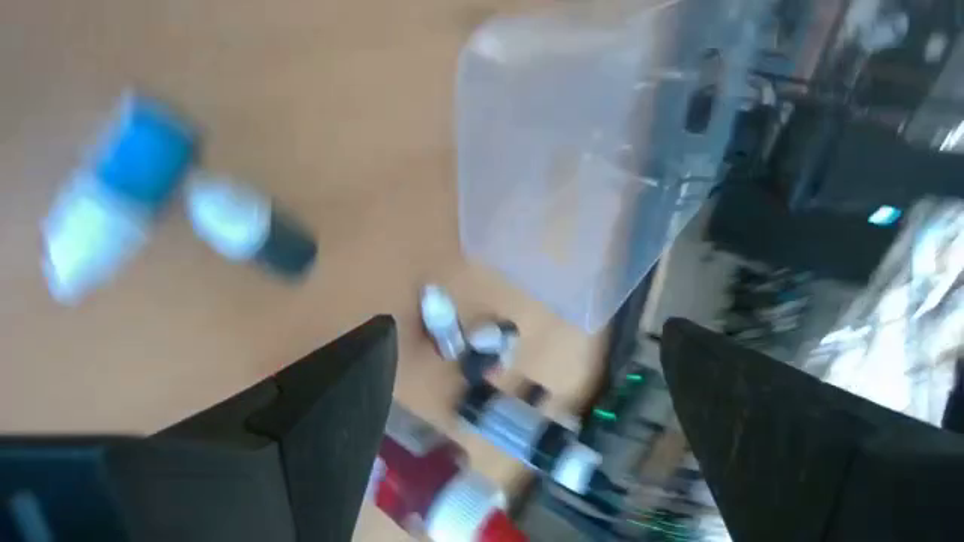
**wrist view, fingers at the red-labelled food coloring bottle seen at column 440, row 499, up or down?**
Down.

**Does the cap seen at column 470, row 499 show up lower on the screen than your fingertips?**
Yep.

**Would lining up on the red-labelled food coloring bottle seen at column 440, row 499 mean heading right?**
Nope.

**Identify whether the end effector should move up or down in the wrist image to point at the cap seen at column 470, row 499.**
Down.

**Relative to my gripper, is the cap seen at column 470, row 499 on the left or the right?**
Left.

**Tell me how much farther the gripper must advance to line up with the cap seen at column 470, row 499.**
0.030m.

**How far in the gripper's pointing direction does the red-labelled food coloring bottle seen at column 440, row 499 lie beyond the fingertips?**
0.029m.

